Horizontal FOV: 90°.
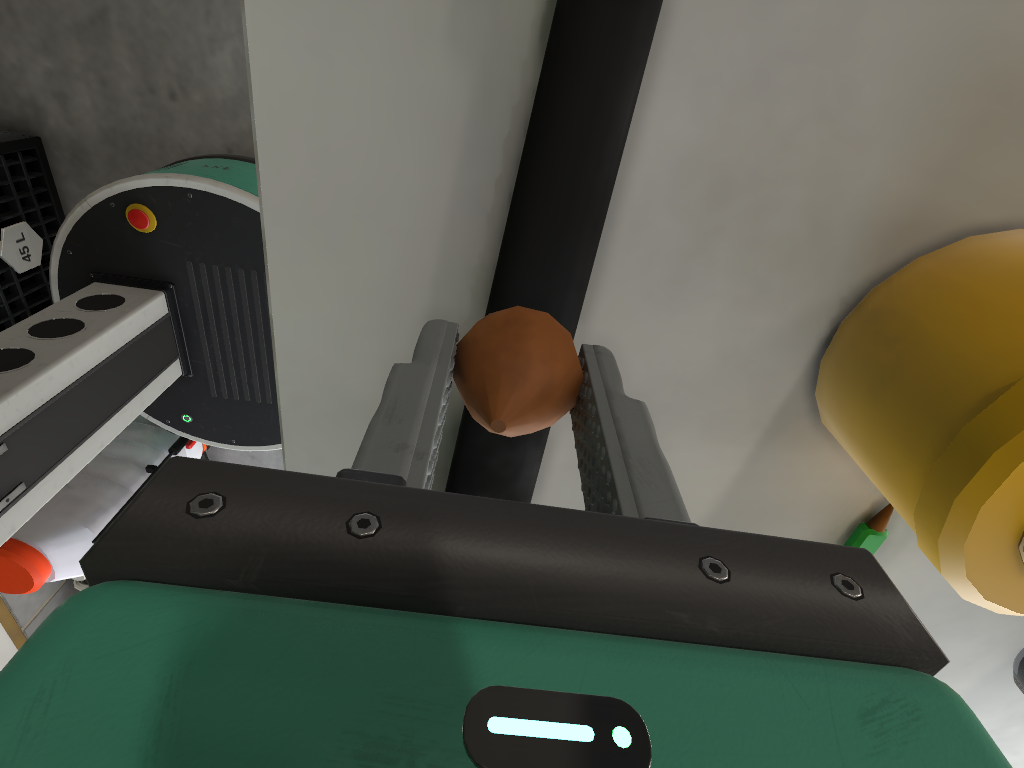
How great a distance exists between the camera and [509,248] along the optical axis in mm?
173

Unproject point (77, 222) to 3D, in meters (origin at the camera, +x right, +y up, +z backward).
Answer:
(-0.731, 0.272, -0.865)

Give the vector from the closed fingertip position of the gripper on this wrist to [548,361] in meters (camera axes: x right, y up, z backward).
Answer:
(0.009, -0.002, 0.026)

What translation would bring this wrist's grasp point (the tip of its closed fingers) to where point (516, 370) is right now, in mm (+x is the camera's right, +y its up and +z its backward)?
(0, -4, 31)

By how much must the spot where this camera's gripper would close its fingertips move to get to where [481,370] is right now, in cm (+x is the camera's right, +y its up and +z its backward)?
(-0.9, -0.4, 2.8)

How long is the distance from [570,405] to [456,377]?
0.035m

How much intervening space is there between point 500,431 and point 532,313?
38mm

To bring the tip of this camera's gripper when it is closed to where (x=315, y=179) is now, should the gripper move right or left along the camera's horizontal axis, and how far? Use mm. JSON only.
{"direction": "left", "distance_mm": 69}

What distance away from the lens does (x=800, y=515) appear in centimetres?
26.2

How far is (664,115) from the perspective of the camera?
0.543 ft

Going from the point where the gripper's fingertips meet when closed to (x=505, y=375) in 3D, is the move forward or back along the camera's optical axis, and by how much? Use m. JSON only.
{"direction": "back", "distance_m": 0.031}

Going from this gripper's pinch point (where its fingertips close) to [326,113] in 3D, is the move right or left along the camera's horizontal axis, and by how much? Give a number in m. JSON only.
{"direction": "left", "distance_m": 0.061}

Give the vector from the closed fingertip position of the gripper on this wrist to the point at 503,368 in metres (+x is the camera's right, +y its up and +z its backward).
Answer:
(-0.003, -0.004, 0.031)

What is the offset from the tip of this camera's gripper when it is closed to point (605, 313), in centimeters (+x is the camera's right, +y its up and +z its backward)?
(3.6, 2.0, -3.8)

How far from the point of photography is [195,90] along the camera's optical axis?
99.7cm

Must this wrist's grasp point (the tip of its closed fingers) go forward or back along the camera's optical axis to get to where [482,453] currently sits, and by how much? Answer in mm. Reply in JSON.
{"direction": "forward", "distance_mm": 50}

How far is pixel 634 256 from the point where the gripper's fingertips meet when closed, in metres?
0.065

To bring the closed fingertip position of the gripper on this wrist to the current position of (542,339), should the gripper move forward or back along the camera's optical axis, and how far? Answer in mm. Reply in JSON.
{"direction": "back", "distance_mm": 24}

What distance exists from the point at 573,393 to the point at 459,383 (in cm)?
3.3

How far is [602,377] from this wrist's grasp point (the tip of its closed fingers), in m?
0.033
